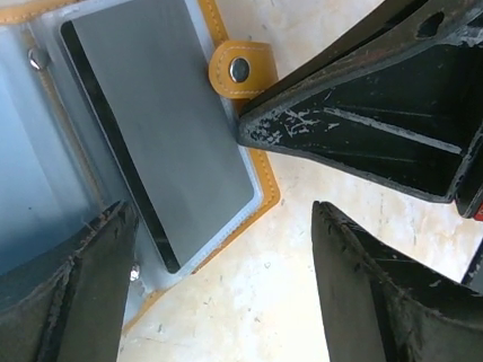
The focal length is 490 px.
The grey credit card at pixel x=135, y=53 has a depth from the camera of 15.9 centimetres.
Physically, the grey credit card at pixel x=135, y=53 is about 8.6 centimetres in length.
